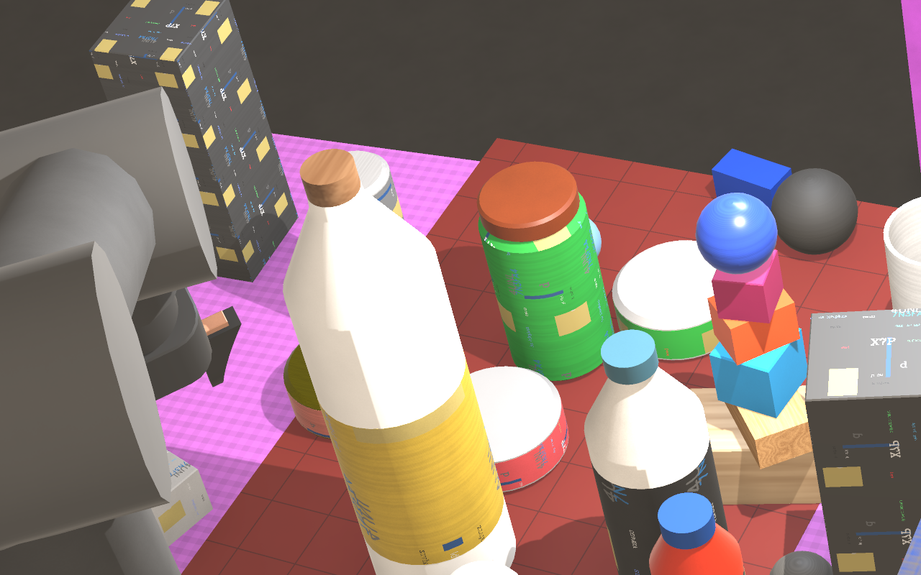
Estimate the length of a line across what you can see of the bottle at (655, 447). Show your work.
Real size: about 6.7 cm
Edge pixels: (591, 463), (709, 435)
Size in the image = sqrt((709 - 591)^2 + (463 - 435)^2) = 121 px
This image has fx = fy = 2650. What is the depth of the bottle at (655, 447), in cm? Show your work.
Depth = focal length * real size / size in the image = 2650 * 6.7 / 121 = 146.7 cm
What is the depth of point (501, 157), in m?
1.897
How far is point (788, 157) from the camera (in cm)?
309.6
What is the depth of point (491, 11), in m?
3.434
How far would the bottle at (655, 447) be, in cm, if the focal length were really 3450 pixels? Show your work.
Depth = focal length * real size / size in the image = 3450 * 6.7 / 121 = 191.0 cm
